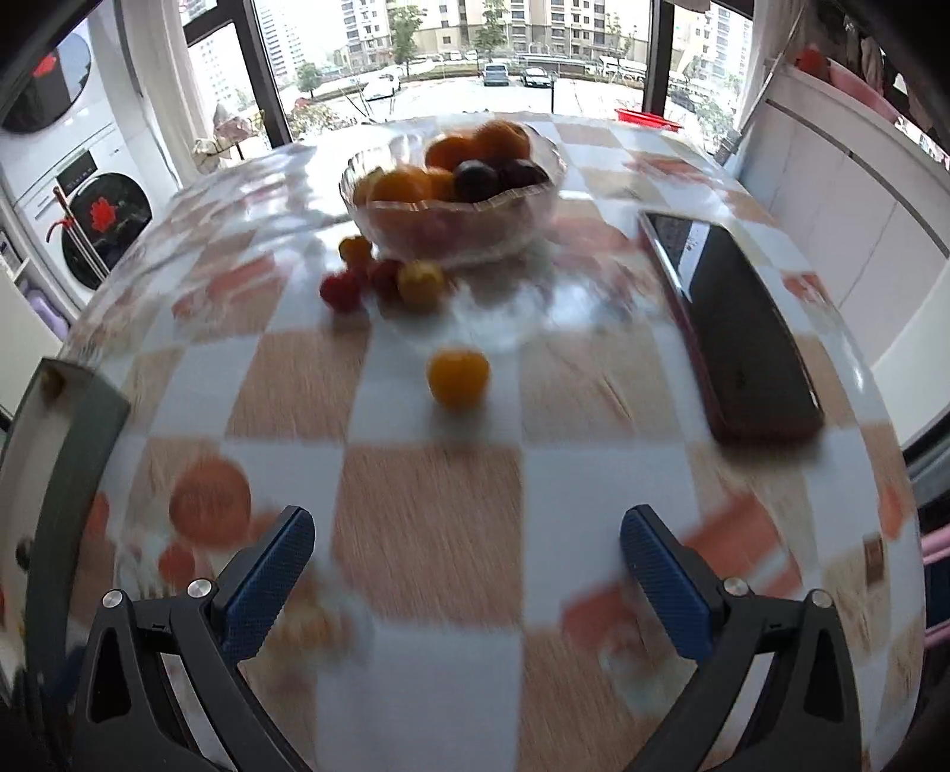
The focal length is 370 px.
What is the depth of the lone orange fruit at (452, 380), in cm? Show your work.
Actual size ≈ 2.2 cm
Edges: (427, 380), (488, 380)
Size in the image = 488 - 427 = 61 px
Depth = focal length · actual size / size in the image = 370 · 2.2 / 61 = 13.3 cm
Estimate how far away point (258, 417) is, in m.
0.14
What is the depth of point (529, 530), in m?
0.11
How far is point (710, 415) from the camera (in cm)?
12.5
